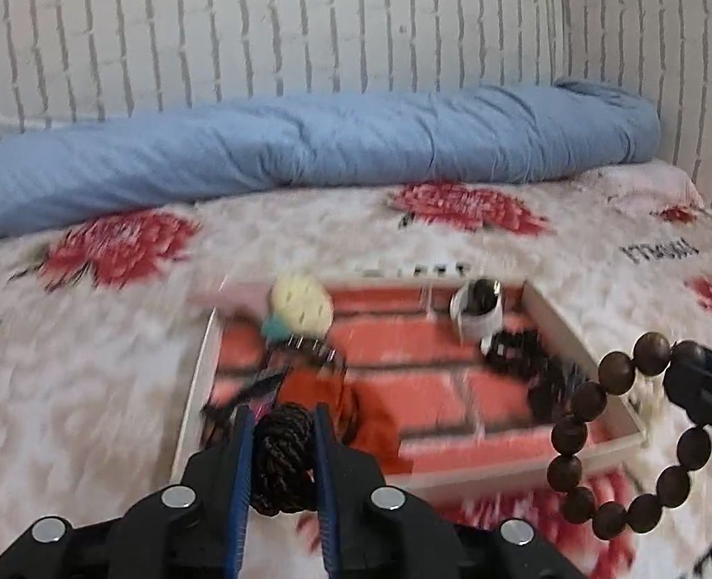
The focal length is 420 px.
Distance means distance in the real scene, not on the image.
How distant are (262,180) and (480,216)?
379 mm

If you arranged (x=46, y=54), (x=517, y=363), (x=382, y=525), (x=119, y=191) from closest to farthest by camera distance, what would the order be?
1. (x=382, y=525)
2. (x=517, y=363)
3. (x=119, y=191)
4. (x=46, y=54)

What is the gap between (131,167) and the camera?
2.082ft

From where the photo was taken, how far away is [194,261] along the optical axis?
0.51 meters

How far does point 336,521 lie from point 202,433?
22.9cm

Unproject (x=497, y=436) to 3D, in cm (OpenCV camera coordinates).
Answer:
(11.0, 10.7, 29.3)

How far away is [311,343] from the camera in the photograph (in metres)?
0.35

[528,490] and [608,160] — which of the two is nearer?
[528,490]

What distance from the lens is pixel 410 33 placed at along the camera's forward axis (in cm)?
107.3

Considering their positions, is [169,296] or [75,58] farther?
[75,58]

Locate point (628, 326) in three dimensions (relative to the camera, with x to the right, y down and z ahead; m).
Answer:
(0.320, 0.036, 0.418)

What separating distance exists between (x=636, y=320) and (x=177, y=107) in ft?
3.60

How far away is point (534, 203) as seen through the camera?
77.2 cm

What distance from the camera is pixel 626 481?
257 mm

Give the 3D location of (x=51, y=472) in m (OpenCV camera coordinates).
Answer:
(-0.210, 0.129, 0.220)

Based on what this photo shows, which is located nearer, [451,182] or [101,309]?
[101,309]

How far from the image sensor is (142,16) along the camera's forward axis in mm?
821

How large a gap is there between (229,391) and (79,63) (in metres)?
1.04

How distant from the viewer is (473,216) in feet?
2.20

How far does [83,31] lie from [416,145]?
2.918ft

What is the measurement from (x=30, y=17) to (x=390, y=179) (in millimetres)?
1030

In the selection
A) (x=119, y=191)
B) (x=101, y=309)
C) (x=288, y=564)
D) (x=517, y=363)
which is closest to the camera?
(x=288, y=564)

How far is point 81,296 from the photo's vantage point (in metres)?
0.42
